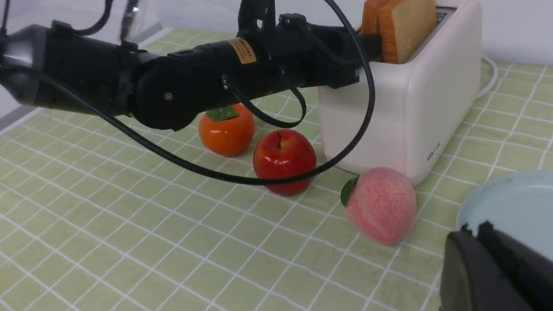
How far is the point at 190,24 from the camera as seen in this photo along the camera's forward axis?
121.3 centimetres

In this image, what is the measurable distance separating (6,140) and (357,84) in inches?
28.35

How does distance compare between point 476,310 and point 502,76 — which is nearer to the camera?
point 476,310

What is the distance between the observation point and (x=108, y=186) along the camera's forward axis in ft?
2.305

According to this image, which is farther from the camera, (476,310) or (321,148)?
(321,148)

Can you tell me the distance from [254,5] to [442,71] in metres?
0.222

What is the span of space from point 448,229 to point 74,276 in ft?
1.438

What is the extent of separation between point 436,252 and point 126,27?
37.0cm

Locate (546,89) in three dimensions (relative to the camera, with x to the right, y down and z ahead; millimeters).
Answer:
(388, -95, 659)

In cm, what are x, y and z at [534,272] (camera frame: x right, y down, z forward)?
(4.9, 2.2, 8.7)

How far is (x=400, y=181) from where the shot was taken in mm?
481

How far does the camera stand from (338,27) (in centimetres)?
45.7

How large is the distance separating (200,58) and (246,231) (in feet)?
0.807

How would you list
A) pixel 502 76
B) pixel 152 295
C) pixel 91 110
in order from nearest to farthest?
1. pixel 91 110
2. pixel 152 295
3. pixel 502 76

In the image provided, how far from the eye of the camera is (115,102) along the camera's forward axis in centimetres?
37.3

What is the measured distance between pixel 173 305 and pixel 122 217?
182 millimetres

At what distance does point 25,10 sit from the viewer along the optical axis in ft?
5.479

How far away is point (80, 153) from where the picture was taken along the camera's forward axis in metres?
0.797

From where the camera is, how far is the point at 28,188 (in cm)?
74.7

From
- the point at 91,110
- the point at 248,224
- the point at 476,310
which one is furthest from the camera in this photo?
the point at 248,224

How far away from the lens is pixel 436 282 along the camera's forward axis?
45.4 cm

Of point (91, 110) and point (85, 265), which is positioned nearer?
point (91, 110)

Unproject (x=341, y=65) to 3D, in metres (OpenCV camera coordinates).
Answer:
(0.059, -0.081, 0.418)
